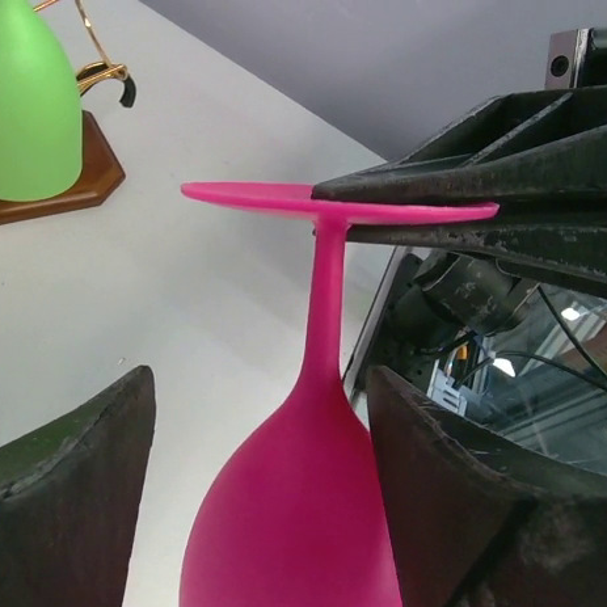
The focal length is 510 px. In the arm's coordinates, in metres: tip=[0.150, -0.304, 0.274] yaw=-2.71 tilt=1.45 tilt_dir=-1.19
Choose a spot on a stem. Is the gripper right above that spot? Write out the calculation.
Stem: at (320, 367)
Spot straight below the gripper: (132, 531)
Gap right in the picture ≈ 0.010 m
Gap up in the picture ≈ -0.004 m
Picture right, in the arm's axes = (cos(yaw), sin(yaw)) = (cos(-2.71), sin(-2.71)) = (-0.908, -0.418)
Picture up, in the arm's axes = (-sin(yaw), cos(yaw)) = (0.418, -0.908)
Move = gap right * picture right + gap up * picture up = 0.010 * (-0.908, -0.418) + (-0.004) * (0.418, -0.908) = (-0.011, -0.001) m
Target = tip + move = (0.150, -0.304) + (-0.011, -0.001) = (0.139, -0.305) m
Length of the move = sqrt((-0.011)^2 + (-0.001)^2) = 0.011 m
Lined up (within 0.02 m)? 0.011 < 0.02, so yes
